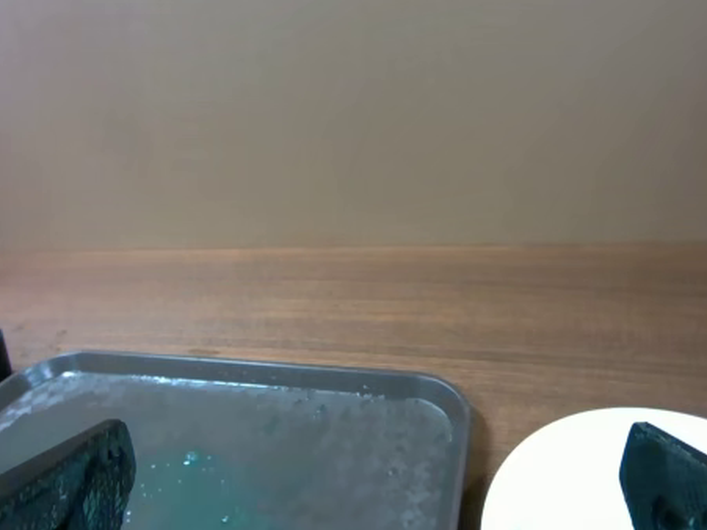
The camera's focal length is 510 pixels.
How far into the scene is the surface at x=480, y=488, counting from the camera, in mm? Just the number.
305

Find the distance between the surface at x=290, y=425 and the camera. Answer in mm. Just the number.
376

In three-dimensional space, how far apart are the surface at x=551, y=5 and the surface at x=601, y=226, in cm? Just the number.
23.9

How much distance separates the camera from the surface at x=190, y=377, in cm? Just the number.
44.6

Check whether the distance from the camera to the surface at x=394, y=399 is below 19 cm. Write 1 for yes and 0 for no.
0

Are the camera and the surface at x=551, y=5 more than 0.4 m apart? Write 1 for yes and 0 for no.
1

